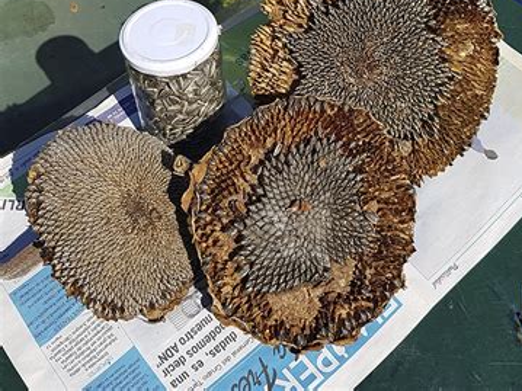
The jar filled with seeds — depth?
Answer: Approx. 0.90 m
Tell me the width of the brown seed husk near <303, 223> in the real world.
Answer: Approx. 0.18 m
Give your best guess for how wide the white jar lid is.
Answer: Approx. 0.08 m
